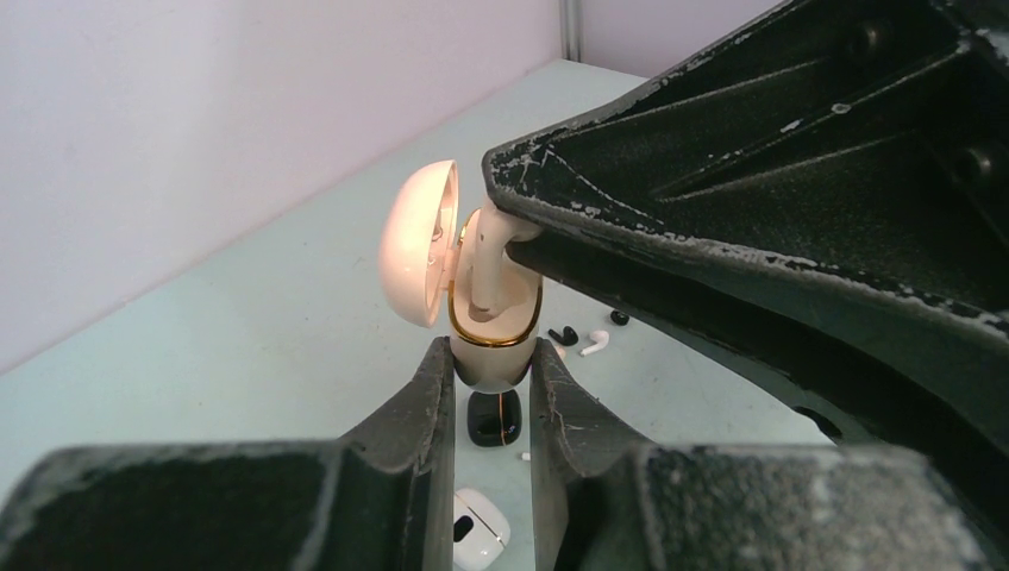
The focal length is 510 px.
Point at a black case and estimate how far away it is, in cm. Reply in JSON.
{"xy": [494, 416], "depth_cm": 40.8}
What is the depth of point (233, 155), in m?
0.635
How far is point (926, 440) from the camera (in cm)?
8.4
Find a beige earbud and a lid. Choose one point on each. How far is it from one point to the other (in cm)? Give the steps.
Beige earbud: pixel (486, 255), depth ≈ 11.5 cm
Lid: pixel (420, 244), depth ≈ 11.3 cm
Offset across the image ≈ 1.4 cm
Depth offset = 11.5 - 11.3 = 0.2 cm
Total distance = √(offset across the image² + depth offset²) = √(1.4² + 0.2²) = 1.4 cm
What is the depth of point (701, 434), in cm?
40.0
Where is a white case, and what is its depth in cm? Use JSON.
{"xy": [480, 528], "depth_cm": 34.9}
